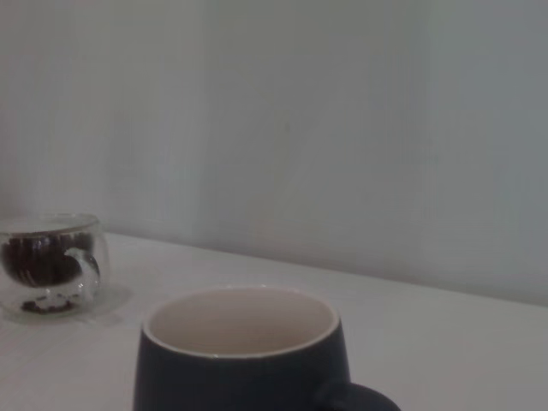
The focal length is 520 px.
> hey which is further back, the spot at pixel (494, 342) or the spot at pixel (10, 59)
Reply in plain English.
That's the spot at pixel (10, 59).
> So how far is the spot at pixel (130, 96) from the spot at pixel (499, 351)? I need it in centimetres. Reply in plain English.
About 50.4 cm apart.
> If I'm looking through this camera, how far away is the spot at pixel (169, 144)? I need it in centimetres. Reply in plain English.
Maybe 64.7 cm.
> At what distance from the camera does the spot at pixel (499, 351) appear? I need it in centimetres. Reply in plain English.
The camera is 40.0 cm from the spot at pixel (499, 351).
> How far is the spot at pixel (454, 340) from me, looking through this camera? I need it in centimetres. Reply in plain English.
41.9 cm.
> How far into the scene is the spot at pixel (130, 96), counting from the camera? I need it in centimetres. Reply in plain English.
Approximately 65.6 cm.
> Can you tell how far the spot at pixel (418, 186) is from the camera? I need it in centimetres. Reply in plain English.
It's 51.7 cm away.
